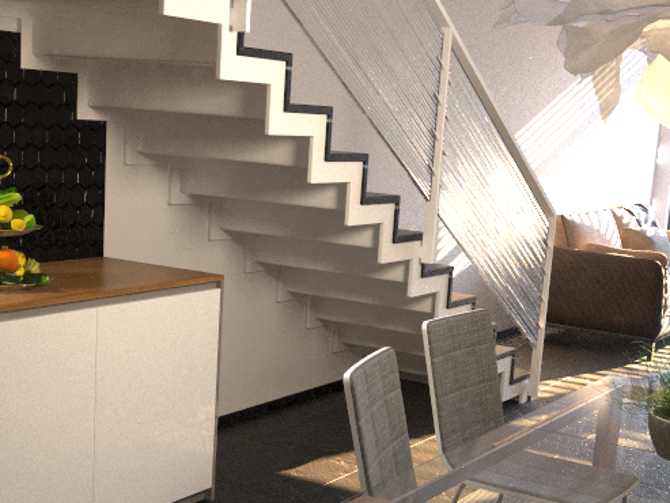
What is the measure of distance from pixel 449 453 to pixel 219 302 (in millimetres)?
1789

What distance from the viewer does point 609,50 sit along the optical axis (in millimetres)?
2649

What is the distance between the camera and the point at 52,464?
3834 millimetres

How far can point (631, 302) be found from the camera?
319 inches

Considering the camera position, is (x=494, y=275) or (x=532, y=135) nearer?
(x=494, y=275)

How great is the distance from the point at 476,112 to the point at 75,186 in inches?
73.6

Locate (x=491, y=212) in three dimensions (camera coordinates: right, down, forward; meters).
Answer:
(0.75, -0.18, 5.79)

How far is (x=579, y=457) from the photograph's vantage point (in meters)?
2.96

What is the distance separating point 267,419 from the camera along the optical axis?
5.92 metres

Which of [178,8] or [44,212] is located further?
[44,212]

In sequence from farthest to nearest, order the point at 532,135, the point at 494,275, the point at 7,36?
1. the point at 532,135
2. the point at 494,275
3. the point at 7,36

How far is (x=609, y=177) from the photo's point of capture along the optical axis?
10.2m

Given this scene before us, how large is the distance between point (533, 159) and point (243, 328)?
361 cm

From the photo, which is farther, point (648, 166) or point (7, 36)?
point (648, 166)

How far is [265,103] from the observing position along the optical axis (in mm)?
4191

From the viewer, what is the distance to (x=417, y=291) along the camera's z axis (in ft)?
17.5

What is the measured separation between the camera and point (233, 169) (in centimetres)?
506

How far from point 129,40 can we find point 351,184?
3.41ft

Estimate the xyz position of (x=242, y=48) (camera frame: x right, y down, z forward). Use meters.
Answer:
(-0.30, -0.65, 3.99)

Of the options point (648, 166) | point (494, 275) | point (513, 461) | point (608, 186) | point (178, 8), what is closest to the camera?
point (513, 461)

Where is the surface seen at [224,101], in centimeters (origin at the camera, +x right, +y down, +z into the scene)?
(-39, -53, 434)

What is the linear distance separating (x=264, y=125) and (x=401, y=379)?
2777mm

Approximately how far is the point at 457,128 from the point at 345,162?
2.86 ft
